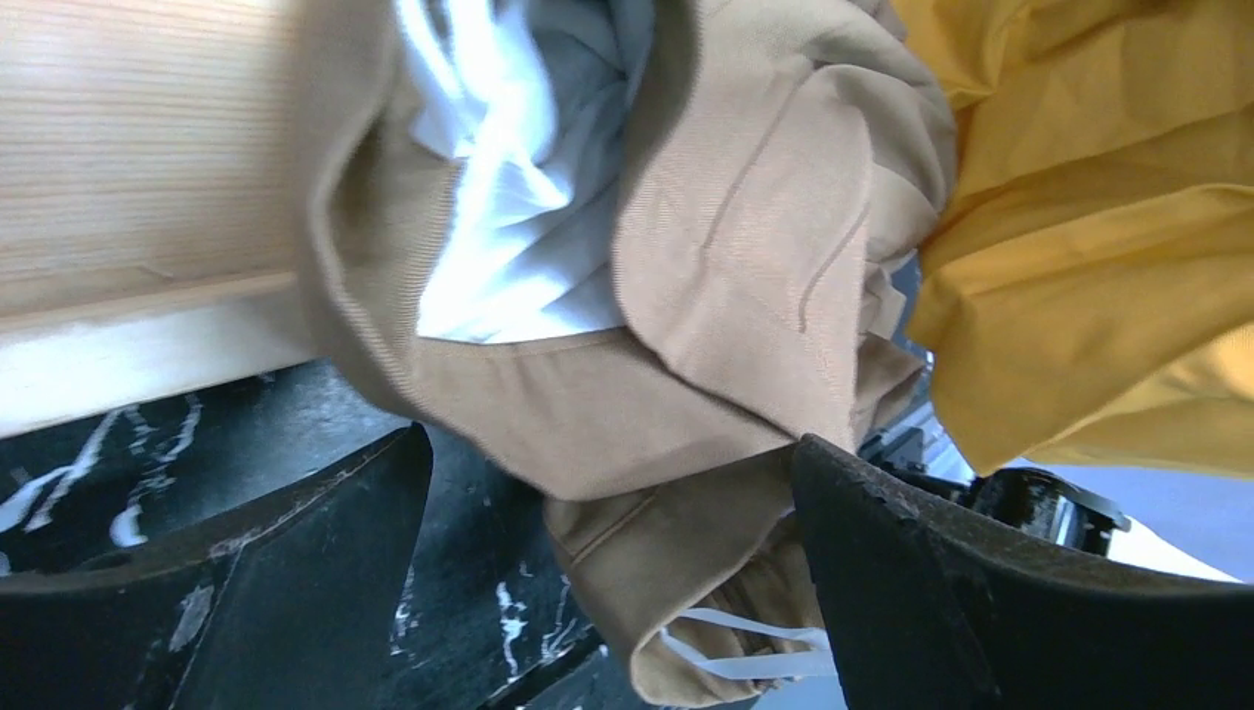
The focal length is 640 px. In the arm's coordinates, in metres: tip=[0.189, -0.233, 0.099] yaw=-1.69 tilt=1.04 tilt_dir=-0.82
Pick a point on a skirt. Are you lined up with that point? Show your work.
Skirt: pixel (710, 268)
Where the gripper would land if lowered straight down: (605, 437)
Offset right in the picture ~ 0.047 m
Offset up in the picture ~ 0.039 m
Picture right, in the arm's axes = (cos(yaw), sin(yaw)) = (cos(-1.69), sin(-1.69)) = (-0.119, -0.993)
Picture up, in the arm's axes = (-sin(yaw), cos(yaw)) = (0.993, -0.119)
Move = offset right * picture right + offset up * picture up = 0.047 * (-0.119, -0.993) + 0.039 * (0.993, -0.119) = (0.033, -0.051) m
Target = tip + move = (0.189, -0.233) + (0.033, -0.051) = (0.222, -0.284) m
Distance to move = sqrt(0.033**2 + (-0.051)**2) = 0.061 m
Lined up (within 0.02 m)? 0.061 >= 0.02, so no
